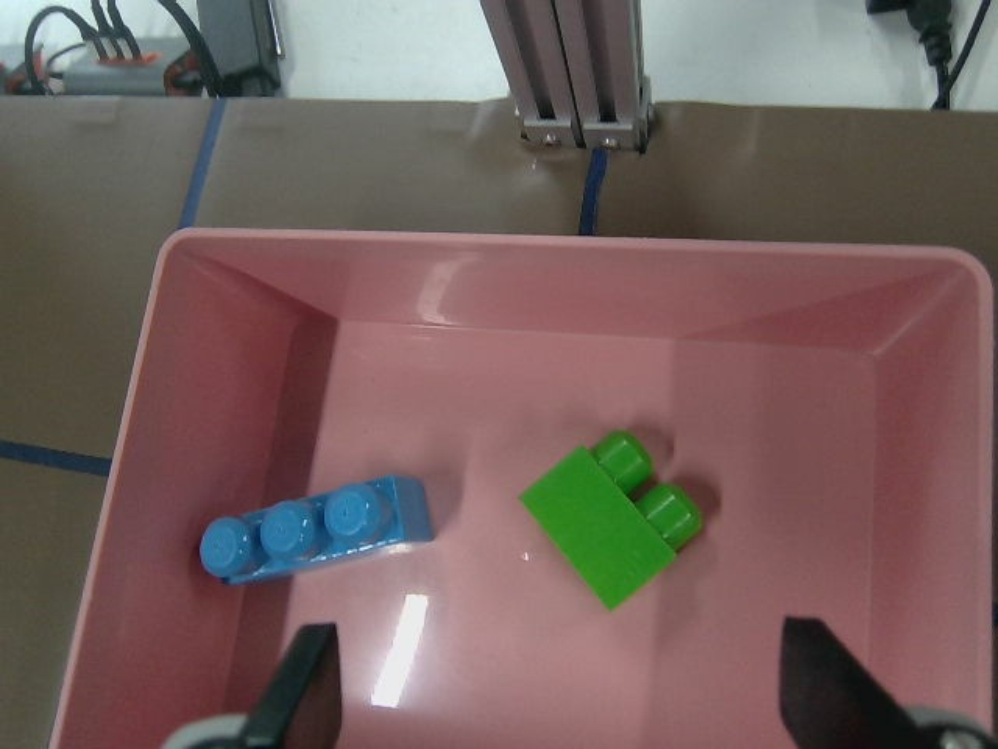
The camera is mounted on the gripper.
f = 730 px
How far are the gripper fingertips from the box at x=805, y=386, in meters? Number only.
0.228

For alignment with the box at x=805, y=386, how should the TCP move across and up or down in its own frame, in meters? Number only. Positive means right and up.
[0.130, 0.032]

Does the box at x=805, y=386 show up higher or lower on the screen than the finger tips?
higher

